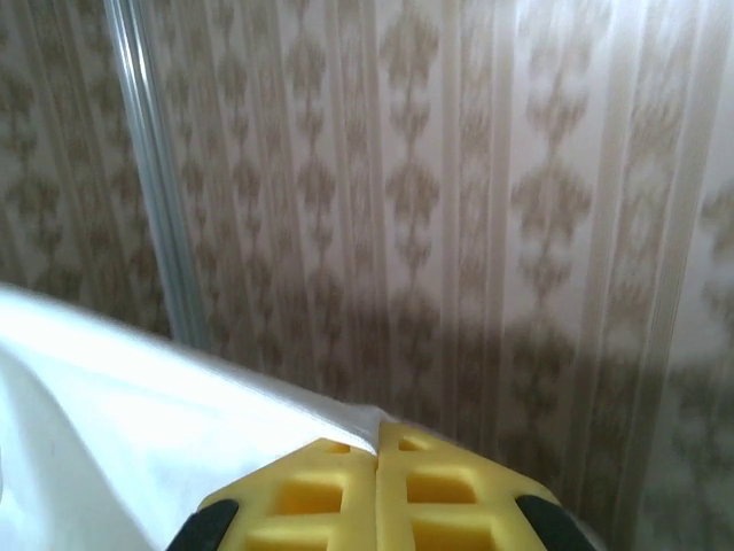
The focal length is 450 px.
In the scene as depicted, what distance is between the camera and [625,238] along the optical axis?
35.1cm

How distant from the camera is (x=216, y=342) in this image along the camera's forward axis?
836mm

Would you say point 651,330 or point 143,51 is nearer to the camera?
point 651,330

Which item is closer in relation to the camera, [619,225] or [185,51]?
[619,225]

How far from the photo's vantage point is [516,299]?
42.6 cm

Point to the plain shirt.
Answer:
[104, 426]

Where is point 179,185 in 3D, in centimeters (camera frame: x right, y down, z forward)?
(-32.3, -15.1, 75.3)

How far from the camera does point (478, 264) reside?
0.442m

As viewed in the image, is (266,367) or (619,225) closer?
(619,225)

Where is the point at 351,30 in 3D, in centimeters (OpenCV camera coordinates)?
(-1.9, -24.9, 45.3)

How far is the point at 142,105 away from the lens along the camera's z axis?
70.9 cm

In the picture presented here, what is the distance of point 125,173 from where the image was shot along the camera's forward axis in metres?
0.729

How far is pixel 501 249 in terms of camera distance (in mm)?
420

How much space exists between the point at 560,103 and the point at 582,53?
37 mm

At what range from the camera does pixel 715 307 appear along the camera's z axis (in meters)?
0.327

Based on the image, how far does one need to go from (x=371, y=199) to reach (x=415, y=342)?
173 millimetres

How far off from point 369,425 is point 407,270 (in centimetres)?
41.6

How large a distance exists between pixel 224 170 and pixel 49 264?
301 mm
